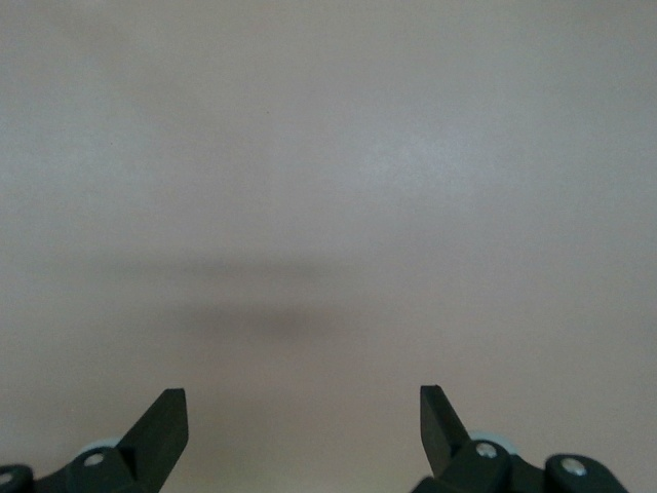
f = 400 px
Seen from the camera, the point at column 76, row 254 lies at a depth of 0.631 m.
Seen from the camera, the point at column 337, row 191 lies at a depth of 0.599 m.
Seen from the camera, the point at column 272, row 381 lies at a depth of 0.638 m.
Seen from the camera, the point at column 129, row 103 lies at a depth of 0.603 m.
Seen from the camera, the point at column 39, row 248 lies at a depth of 0.632 m.
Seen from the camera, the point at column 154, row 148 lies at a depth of 0.608 m.
